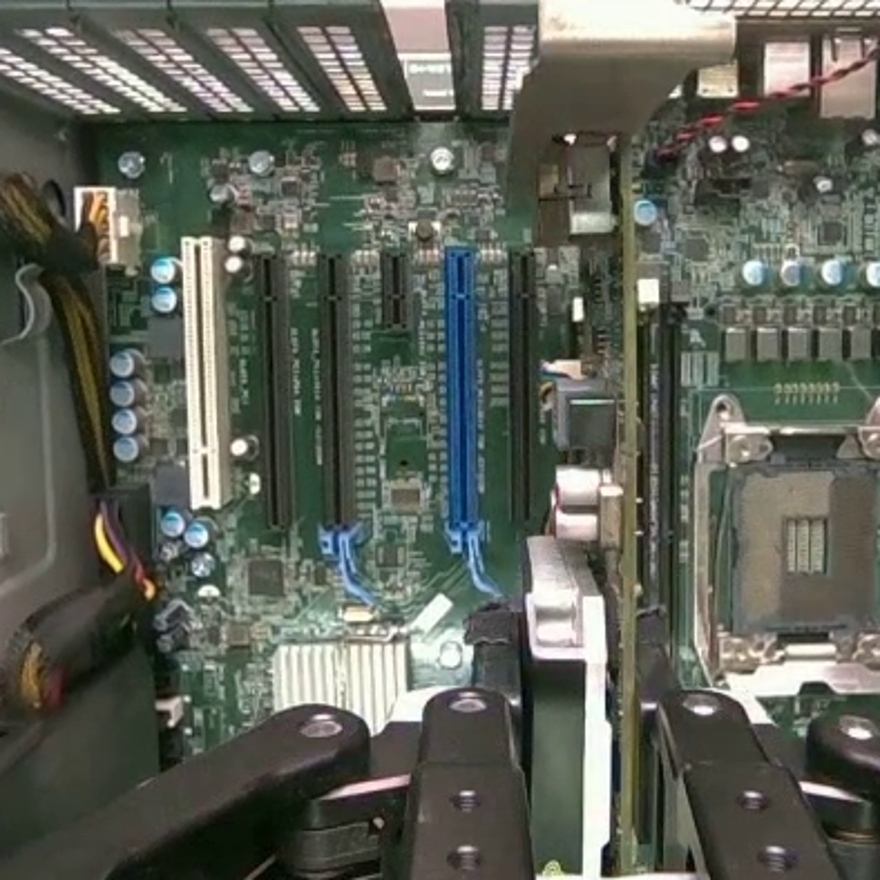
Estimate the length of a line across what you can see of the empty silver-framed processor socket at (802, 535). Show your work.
Physical size ≈ 8.6 cm
Edges: (802, 425), (802, 682)
Size in pixels = 682 - 425 = 257 px
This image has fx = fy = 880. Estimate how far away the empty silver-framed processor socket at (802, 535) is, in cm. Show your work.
Depth = focal length * physical size / size in pixels = 880 * 8.6 / 257 = 29.4 cm
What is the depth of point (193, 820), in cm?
8.2
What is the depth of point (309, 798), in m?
0.09
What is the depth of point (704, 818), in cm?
8.1
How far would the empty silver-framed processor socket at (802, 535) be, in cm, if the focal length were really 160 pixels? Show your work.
Depth = focal length * physical size / size in pixels = 160 * 8.6 / 257 = 5.4 cm
